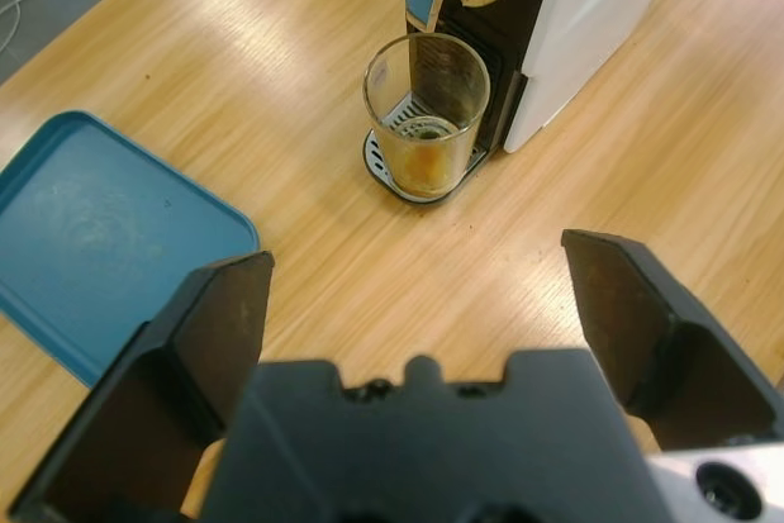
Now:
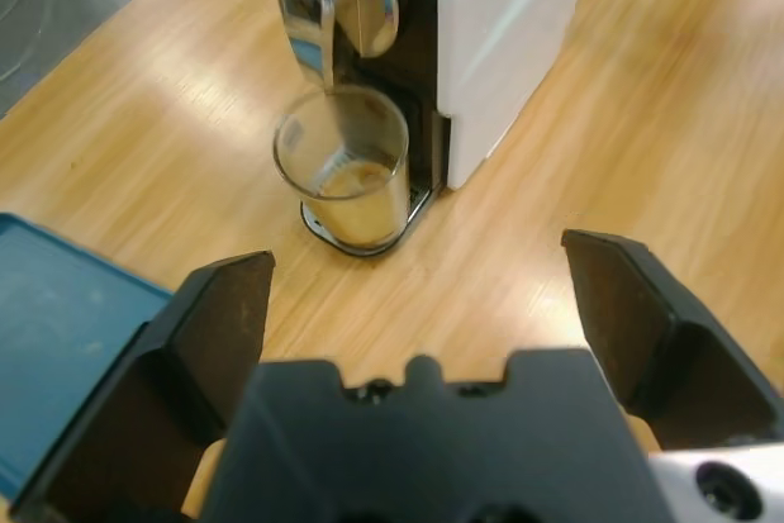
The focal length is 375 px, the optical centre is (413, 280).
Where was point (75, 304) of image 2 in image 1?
[144, 208]
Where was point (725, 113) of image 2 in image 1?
[780, 119]
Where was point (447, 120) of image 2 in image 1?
[523, 83]
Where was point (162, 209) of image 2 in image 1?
[231, 131]
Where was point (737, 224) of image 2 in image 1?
[771, 227]
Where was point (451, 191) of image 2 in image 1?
[505, 154]
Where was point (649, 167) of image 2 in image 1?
[698, 160]
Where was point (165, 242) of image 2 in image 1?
[231, 163]
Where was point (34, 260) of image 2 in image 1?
[107, 161]
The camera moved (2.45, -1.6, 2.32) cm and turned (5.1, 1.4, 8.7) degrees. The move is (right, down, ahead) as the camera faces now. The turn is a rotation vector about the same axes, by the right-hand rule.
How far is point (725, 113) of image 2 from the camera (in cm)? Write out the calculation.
Match in image 1: (780, 119)
Lens distortion: too large to triangulate
Depth ≈ 32.5 cm
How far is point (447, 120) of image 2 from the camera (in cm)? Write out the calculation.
Match in image 1: (523, 83)
Lens distortion: small
With the camera's turn undone = (523, 83) rotated by (-5.1, -1.4, -8.7) degrees = (482, 112)
Shift in x = 482 - 447 = 35 px
Pixels from centre = 482 - 413 = 69 px
Depth = (focal length × move right - pixels from centre × move ahead) / shift = (375 × 2.45 - 69 × 2.32) / 35 = (918.75 - 160.08) / 35 = 758.67 / 35 = 21.7 cm
